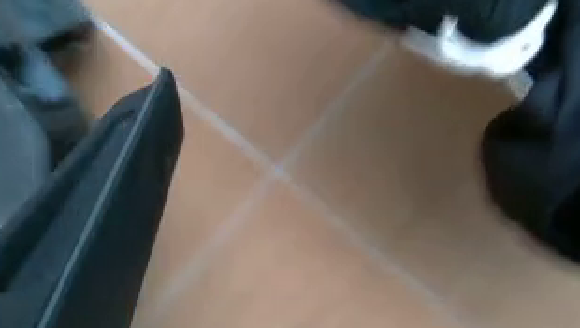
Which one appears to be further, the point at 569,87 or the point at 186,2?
the point at 186,2

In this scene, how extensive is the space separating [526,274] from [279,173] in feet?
0.944

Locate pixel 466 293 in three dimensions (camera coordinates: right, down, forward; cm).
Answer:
(19.3, 14.0, 65.6)

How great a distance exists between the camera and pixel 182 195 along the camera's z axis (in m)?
0.649

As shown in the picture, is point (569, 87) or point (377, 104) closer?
point (569, 87)

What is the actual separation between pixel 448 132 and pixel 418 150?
1.44 inches

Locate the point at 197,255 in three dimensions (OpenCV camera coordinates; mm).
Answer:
(-95, 95, 660)

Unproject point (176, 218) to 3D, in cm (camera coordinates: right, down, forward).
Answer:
(-11.6, 5.5, 65.6)

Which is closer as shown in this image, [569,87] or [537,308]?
[569,87]

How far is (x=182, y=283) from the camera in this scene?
66.8cm

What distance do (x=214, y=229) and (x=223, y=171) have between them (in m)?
0.063

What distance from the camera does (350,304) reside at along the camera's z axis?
0.656m

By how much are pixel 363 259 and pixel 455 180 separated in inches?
5.01

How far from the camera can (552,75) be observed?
310 mm

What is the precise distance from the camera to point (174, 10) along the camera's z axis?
0.630 meters

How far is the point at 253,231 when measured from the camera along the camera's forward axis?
25.51 inches

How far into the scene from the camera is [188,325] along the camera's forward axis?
0.678m

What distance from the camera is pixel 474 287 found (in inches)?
25.74

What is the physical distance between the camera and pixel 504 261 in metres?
0.642

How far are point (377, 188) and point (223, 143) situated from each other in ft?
0.545

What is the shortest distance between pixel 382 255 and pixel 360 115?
153mm
